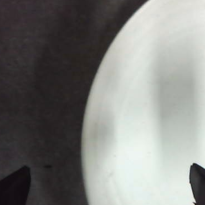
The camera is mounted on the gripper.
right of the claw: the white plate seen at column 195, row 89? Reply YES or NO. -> YES
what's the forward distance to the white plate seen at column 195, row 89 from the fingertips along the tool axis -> ~54 mm
